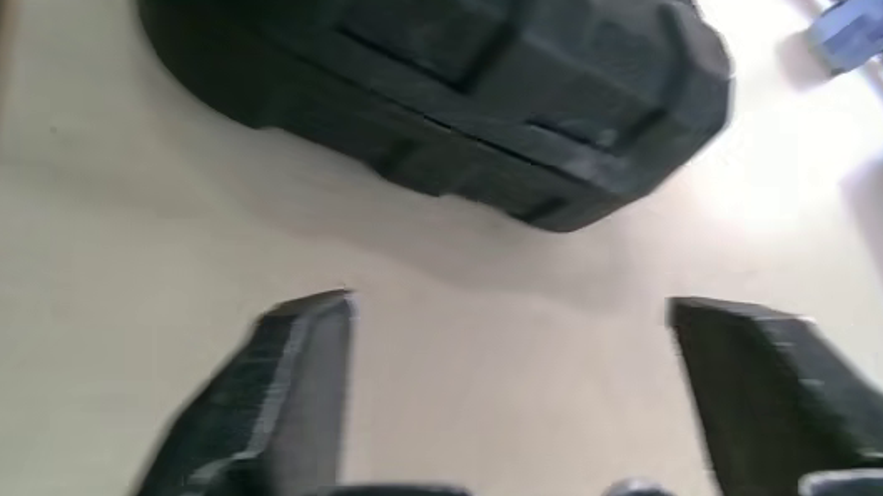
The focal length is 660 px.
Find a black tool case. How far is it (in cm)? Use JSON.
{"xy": [513, 55], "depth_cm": 13.5}
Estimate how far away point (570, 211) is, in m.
0.188
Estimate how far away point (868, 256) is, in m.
0.354
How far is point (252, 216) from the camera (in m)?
0.137
